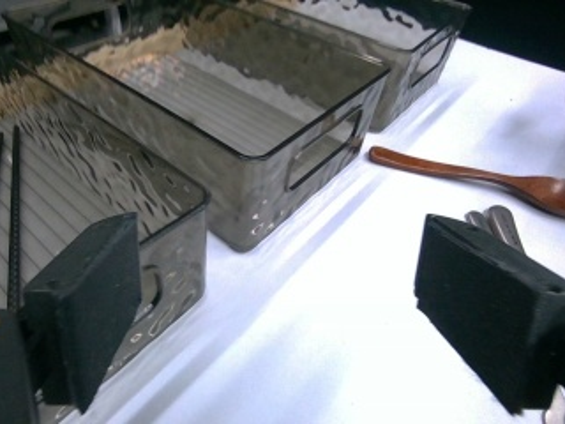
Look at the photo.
Question: Where along the depth axis is the spot at (514, 159), counting from the camera? Measure in mm.
Answer: 351 mm

Question: the spot at (83, 288) vs the spot at (175, 193), which is further away
Answer: The spot at (175, 193)

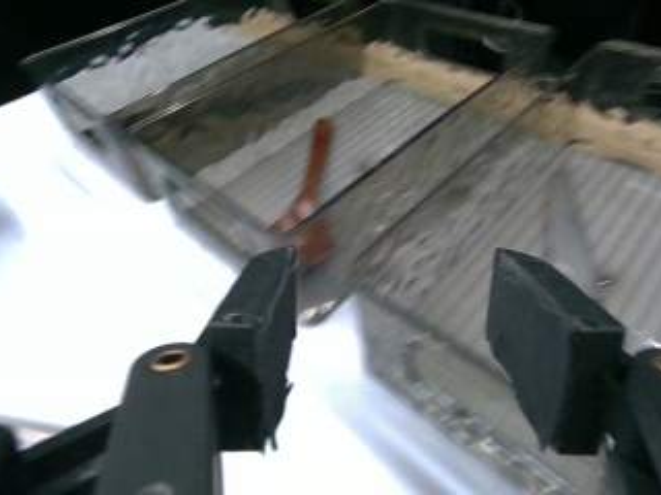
Question: Where along the depth axis is the spot at (536, 130), counting from the camera? Measure in mm.
Answer: 274 mm

Question: the spot at (647, 139) vs the spot at (110, 77), which is further away
Answer: The spot at (110, 77)

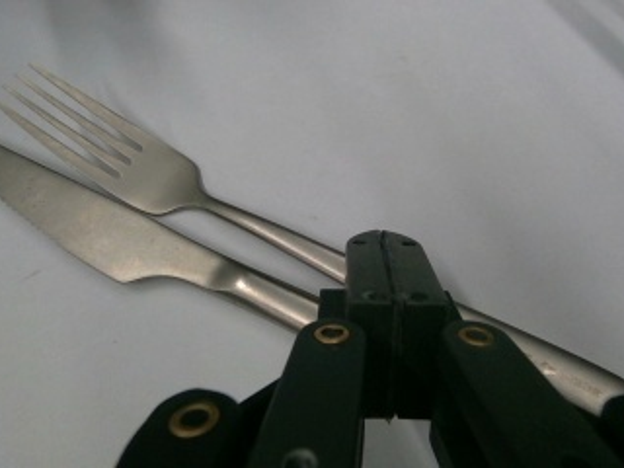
Question: Where along the depth axis is the spot at (96, 57), counting from the camera? Measure in mm.
Answer: 174 mm

Question: the spot at (312, 346) vs the spot at (80, 158), which is further away
Answer: The spot at (80, 158)

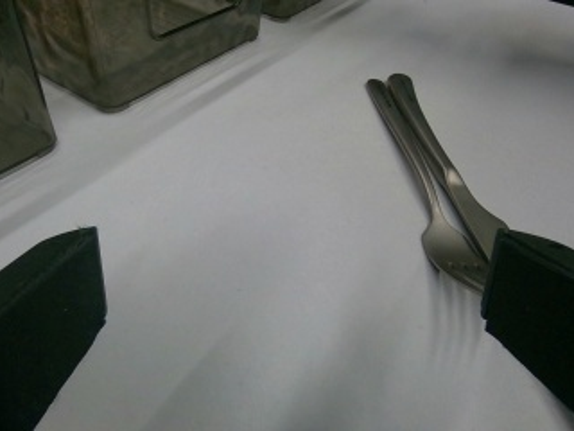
Question: Where along the depth axis is the spot at (248, 79), counting from the camera? Measure in mm.
Answer: 256 mm

Question: the spot at (176, 205) vs the spot at (512, 307), which is further away
Answer: The spot at (176, 205)

